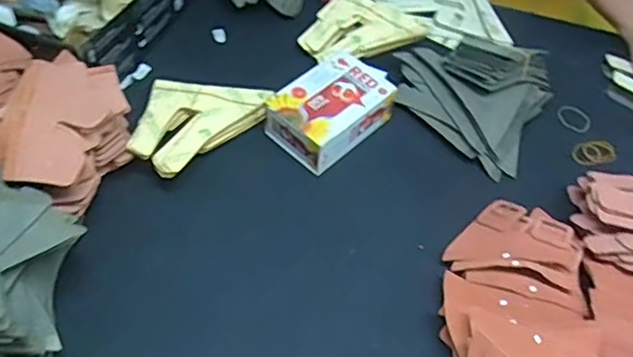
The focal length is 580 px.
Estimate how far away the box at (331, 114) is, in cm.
83.0
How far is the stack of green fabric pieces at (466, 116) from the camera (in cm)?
86.1
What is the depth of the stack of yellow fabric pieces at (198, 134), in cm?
80.6
